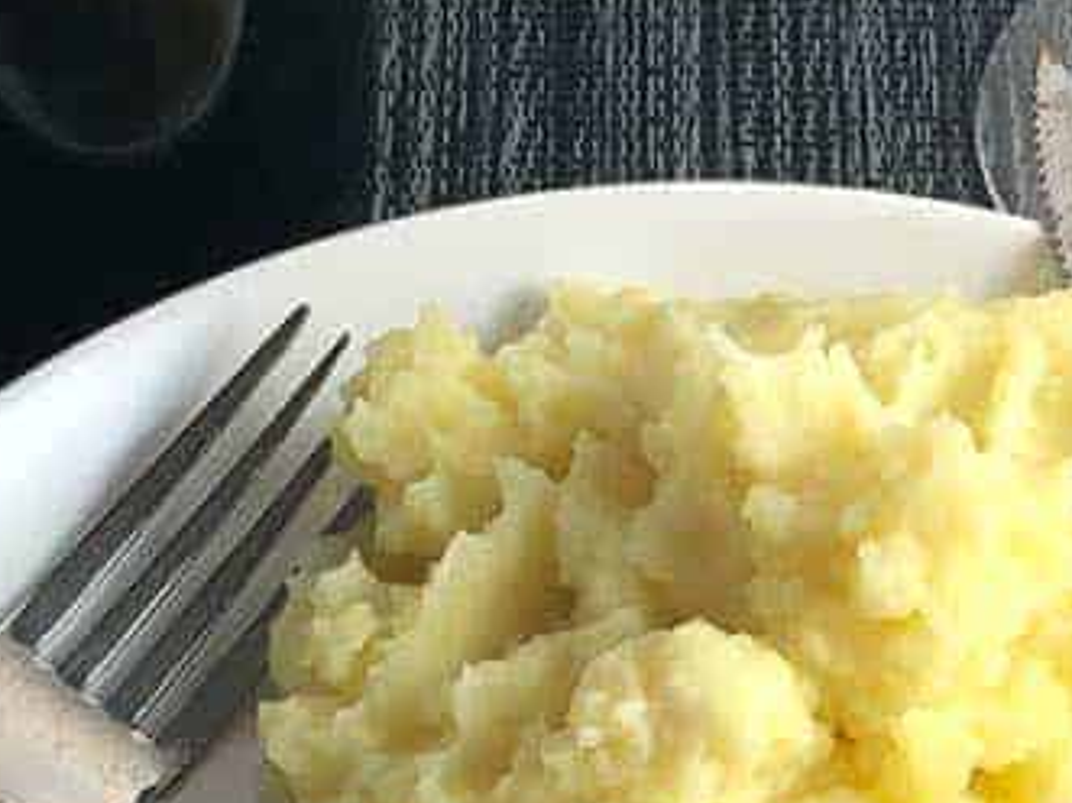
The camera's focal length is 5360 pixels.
(1) What's the distance from my viewpoint to the mashed potato near (762, 688)?
1) 50.1 centimeters
2) 105.0 centimeters
3) 220.1 centimeters
Solution: 1) 50.1 centimeters
